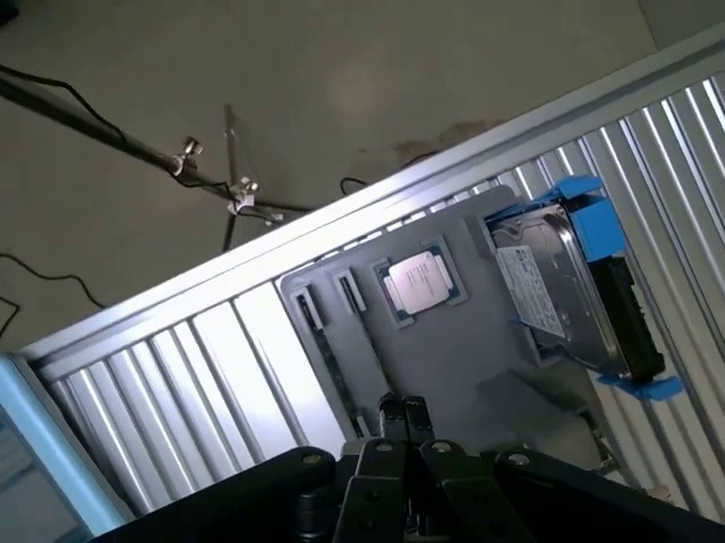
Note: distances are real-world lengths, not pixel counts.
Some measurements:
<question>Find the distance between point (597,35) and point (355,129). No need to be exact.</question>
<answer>0.7 m</answer>
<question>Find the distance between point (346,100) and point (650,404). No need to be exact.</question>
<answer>1.1 m</answer>
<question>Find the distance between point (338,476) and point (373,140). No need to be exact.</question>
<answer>1.2 m</answer>
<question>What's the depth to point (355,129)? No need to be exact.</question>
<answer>1.2 m</answer>
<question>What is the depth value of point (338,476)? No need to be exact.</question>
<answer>0.1 m</answer>
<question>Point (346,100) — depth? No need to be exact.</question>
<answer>1.2 m</answer>
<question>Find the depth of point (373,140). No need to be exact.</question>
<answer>1.2 m</answer>
